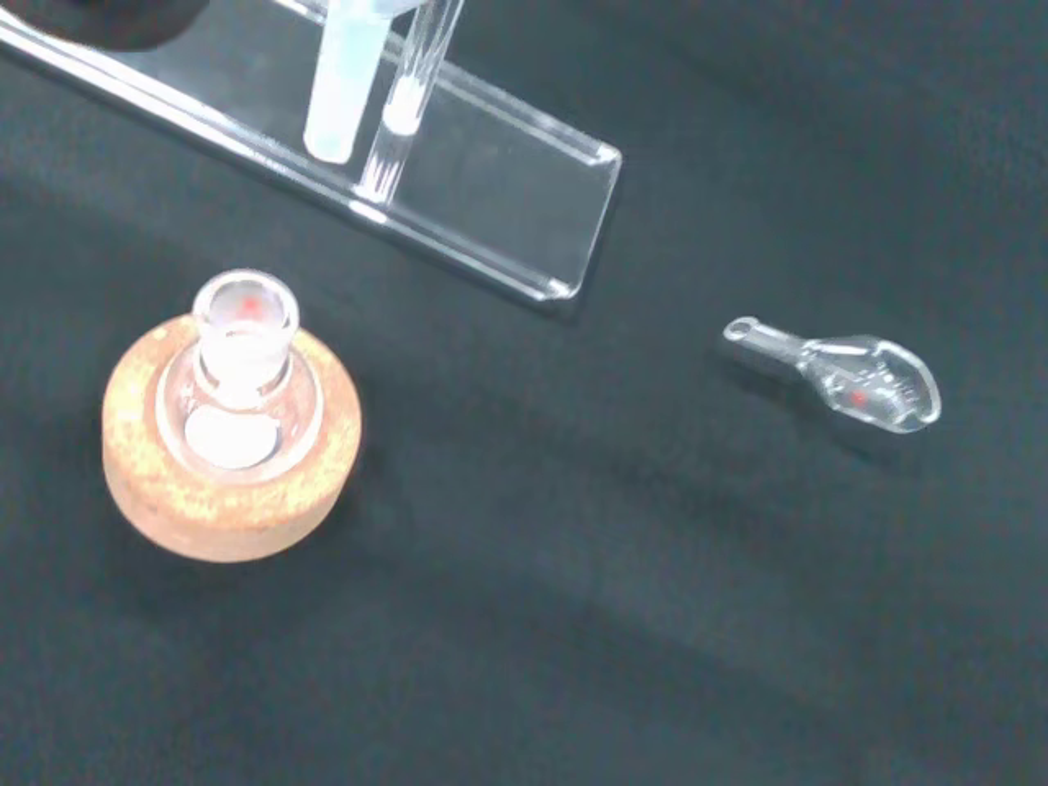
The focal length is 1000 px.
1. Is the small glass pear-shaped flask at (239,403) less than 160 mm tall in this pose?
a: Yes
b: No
a
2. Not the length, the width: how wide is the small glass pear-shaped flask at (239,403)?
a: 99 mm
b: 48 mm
b
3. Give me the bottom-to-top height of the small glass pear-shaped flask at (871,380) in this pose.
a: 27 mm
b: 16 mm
a
